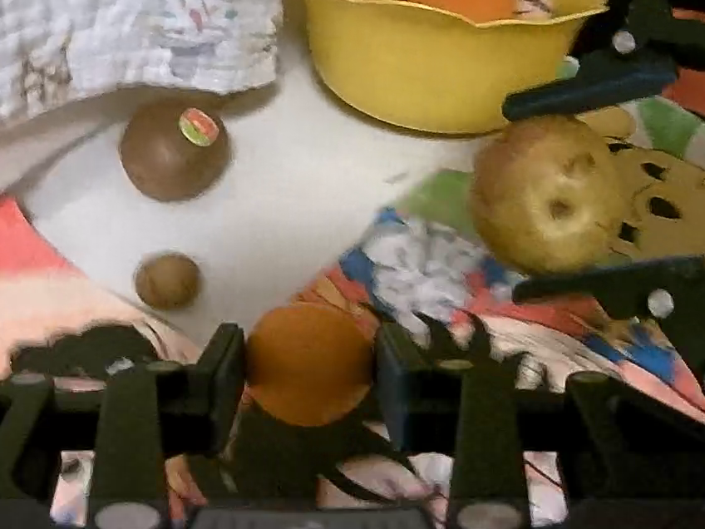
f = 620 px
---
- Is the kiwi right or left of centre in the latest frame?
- Left.
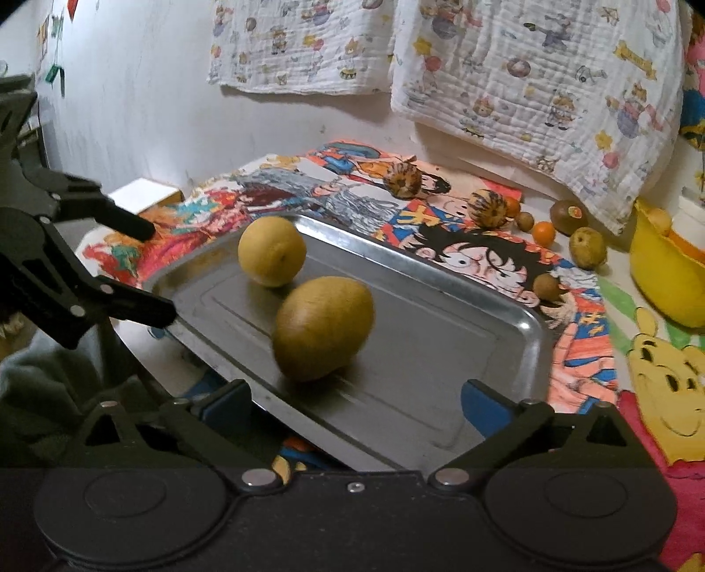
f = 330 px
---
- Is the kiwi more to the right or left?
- Right.
